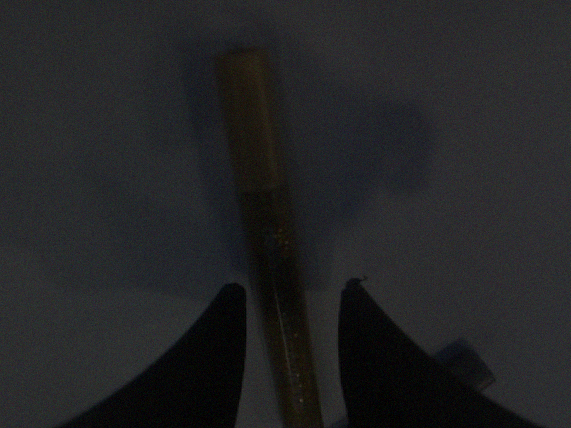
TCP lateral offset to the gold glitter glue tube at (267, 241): left 7 mm
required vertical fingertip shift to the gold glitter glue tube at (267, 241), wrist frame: up 22 mm
